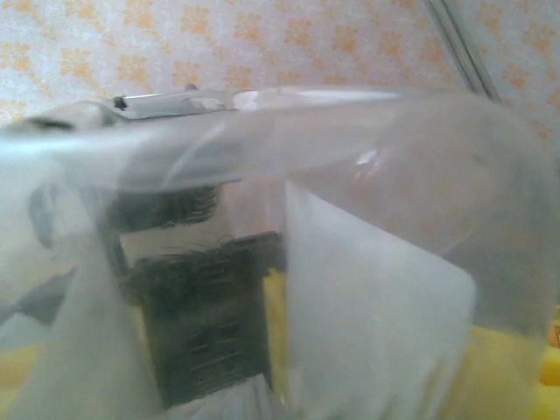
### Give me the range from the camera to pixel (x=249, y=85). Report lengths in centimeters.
~65 cm

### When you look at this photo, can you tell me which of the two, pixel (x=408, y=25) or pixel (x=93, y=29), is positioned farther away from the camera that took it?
pixel (x=408, y=25)

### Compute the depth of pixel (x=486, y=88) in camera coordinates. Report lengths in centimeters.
~70 cm

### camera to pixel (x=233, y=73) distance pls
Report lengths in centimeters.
~64 cm

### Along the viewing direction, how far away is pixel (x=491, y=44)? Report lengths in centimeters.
~64 cm

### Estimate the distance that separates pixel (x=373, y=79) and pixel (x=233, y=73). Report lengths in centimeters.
~28 cm

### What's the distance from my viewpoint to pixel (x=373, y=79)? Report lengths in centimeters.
~68 cm

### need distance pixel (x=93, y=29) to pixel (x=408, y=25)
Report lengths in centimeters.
~58 cm

